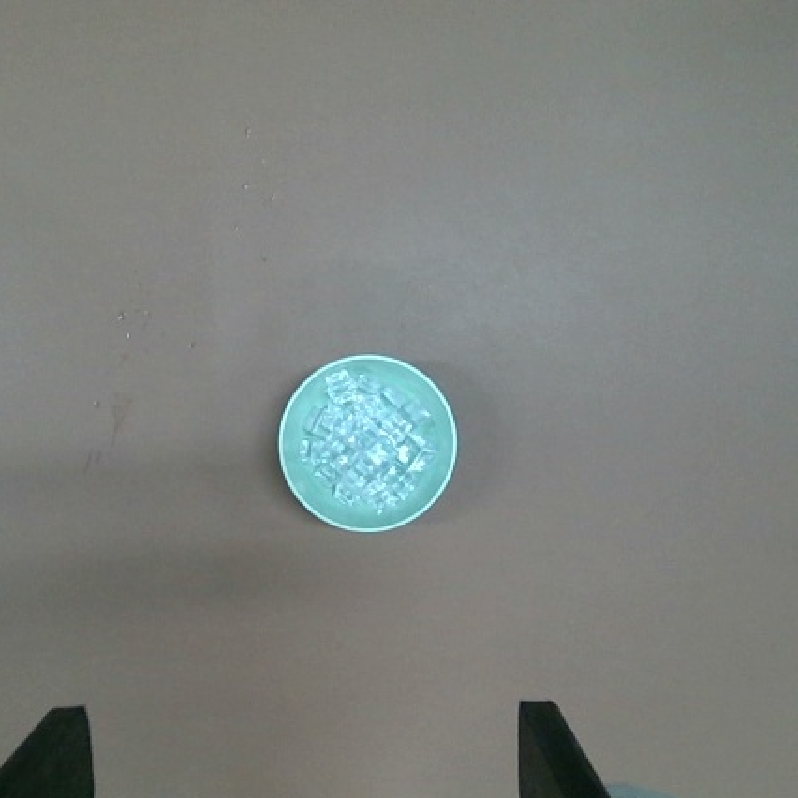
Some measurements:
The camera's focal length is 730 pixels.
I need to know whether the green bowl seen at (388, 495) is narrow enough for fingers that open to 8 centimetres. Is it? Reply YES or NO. NO
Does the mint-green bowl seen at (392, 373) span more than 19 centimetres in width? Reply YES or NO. NO
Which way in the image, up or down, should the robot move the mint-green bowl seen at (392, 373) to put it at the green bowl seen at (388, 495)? down
